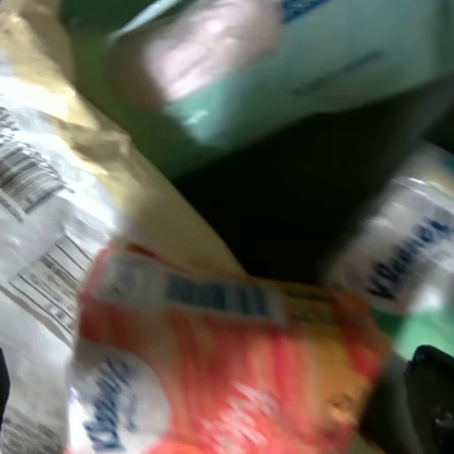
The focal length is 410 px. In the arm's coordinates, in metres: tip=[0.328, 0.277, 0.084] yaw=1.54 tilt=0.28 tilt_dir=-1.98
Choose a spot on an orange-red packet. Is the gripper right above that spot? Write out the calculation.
Orange-red packet: pixel (227, 365)
Going straight down, the gripper lands at: (198, 371)
Error right in the picture ≈ 0.007 m
Error up in the picture ≈ 0.002 m
Picture right, in the arm's axes = (cos(yaw), sin(yaw)) = (cos(1.54), sin(1.54)) = (0.031, 1.000)
Picture up, in the arm's axes = (-sin(yaw), cos(yaw)) = (-1.000, 0.031)
Move = error right · picture right + error up · picture up = 0.007 · (0.031, 1.000) + 0.002 · (-1.000, 0.031) = (-0.002, 0.007) m
New position = tip + move = (0.328, 0.277) + (-0.002, 0.007) = (0.326, 0.284) m
Distance to move = √((-0.002)² + 0.007²) = 0.007 m
Lined up (within 0.02 m)? 0.007 < 0.02, so yes
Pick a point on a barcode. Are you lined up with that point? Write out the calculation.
Barcode: pixel (9, 162)
Going straight down, the gripper lands at: (198, 371)
Error right in the picture ≈ -0.050 m
Error up in the picture ≈ 0.043 m
Picture right, in the arm's axes = (cos(yaw), sin(yaw)) = (cos(1.54), sin(1.54)) = (0.031, 1.000)
Picture up, in the arm's axes = (-sin(yaw), cos(yaw)) = (-1.000, 0.031)
Move = error right · picture right + error up · picture up = -0.050 · (0.031, 1.000) + 0.043 · (-1.000, 0.031) = (-0.045, -0.049) m
New position = tip + move = (0.328, 0.277) + (-0.045, -0.049) = (0.283, 0.228) m
Distance to move = √((-0.045)² + (-0.049)²) = 0.067 m
Lined up (within 0.02 m)? 0.067 ≥ 0.02, so no
